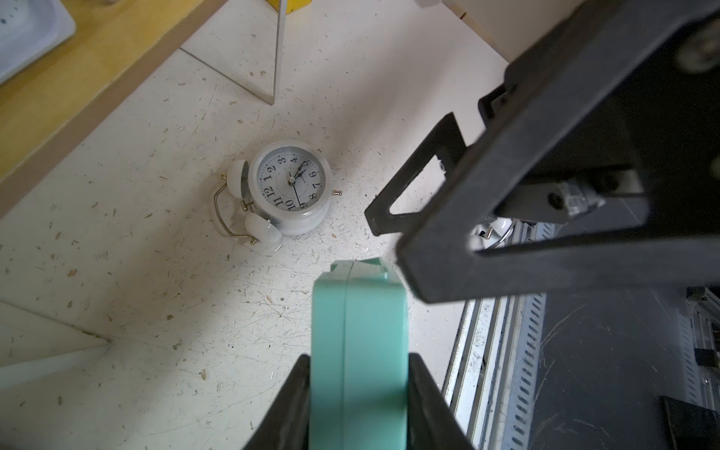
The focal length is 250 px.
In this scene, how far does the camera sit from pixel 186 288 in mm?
226

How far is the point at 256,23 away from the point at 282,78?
0.085 metres

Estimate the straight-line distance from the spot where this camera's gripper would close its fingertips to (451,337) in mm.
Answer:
254

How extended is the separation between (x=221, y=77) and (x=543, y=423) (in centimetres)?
55.9

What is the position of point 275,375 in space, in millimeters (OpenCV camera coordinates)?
(-77, 131, 232)

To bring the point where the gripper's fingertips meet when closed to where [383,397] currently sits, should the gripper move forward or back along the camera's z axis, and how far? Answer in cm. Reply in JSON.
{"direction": "back", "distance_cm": 2.4}

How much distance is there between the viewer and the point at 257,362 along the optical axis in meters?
0.230

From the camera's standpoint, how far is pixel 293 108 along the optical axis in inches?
12.57

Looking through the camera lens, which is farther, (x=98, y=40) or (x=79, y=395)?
(x=79, y=395)

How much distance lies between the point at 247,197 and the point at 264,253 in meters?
0.056

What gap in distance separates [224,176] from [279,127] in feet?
0.287

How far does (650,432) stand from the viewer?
37.5 cm

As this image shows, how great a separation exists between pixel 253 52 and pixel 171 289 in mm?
281

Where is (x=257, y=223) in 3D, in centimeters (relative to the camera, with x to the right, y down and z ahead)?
(-9.3, 0.0, 23.0)

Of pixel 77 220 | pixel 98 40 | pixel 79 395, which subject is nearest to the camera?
pixel 98 40

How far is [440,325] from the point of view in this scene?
30.7 centimetres

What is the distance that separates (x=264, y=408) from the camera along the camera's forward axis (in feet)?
0.729

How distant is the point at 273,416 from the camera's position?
64 mm

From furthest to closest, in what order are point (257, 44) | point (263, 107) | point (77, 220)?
point (257, 44) > point (263, 107) > point (77, 220)

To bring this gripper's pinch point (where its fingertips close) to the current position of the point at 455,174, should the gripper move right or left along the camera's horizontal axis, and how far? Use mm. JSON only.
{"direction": "right", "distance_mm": 23}

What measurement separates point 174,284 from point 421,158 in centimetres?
23.3

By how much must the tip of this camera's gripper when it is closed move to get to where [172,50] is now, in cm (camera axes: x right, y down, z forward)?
(-9.5, -13.4, 3.3)

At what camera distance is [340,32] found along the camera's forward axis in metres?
0.387

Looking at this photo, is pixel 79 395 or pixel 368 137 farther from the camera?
pixel 368 137

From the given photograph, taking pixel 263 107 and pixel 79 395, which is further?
pixel 263 107

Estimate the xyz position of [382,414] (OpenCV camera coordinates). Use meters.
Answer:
(0.007, 0.050, 0.071)

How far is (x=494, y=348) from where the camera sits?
0.322m
